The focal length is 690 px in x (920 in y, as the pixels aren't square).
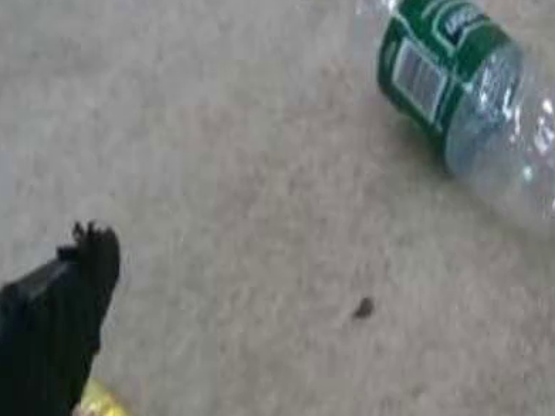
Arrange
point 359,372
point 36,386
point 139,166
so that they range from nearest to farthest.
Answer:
point 36,386, point 359,372, point 139,166

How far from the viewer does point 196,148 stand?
0.416m

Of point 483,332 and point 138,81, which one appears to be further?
point 138,81

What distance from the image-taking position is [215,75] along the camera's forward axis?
1.486ft

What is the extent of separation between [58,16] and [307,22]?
0.178 metres

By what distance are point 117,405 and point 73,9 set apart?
0.272m

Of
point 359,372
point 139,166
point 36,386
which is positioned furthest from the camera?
point 139,166

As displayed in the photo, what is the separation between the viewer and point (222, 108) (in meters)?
0.434

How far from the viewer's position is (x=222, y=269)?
36.1cm

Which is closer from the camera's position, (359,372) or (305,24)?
(359,372)

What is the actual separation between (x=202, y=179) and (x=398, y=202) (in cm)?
11.1

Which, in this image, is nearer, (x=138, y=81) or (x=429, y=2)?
(x=429, y=2)

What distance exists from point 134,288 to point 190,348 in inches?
1.78

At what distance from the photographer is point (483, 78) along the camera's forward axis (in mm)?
330

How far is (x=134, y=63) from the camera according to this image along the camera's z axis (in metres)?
0.470

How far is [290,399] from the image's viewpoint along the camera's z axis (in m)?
0.311

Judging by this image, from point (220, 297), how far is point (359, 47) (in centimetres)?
17.4

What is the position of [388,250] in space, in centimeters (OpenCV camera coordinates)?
(5.7, 1.7, 35.3)

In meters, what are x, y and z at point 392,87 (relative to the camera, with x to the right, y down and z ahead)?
(0.062, -0.048, 0.367)

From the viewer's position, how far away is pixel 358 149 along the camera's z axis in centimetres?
39.8

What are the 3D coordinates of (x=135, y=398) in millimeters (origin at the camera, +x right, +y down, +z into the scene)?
(-64, 66, 322)

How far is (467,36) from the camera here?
339mm

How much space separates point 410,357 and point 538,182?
90 mm
